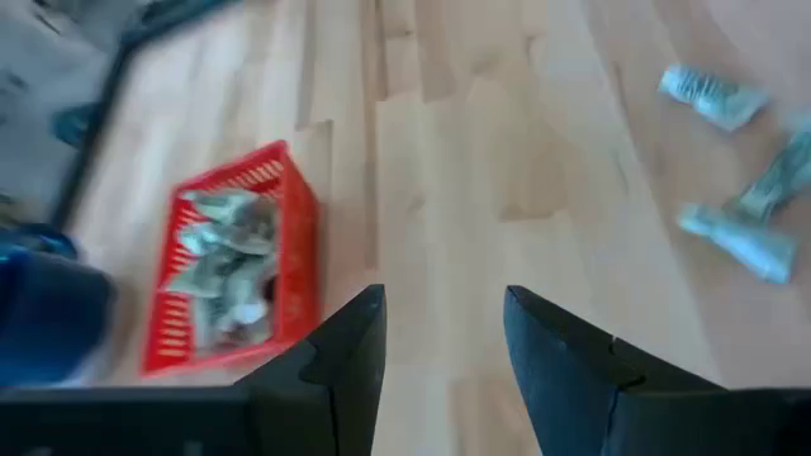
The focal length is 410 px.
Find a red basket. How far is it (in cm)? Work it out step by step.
Location: (262, 172)
Endpoints: (161, 258), (314, 258)
Apparent span = 314 - 161 = 153 px
True span ~ 11.4 cm
Distance from the camera = focal length * true span / apparent span = 410 * 11.4 / 153 = 30.5 cm
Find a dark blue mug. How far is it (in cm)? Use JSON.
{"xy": [57, 293], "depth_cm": 31.5}
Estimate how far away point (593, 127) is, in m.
0.269
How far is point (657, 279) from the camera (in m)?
0.218
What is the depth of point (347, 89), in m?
0.381
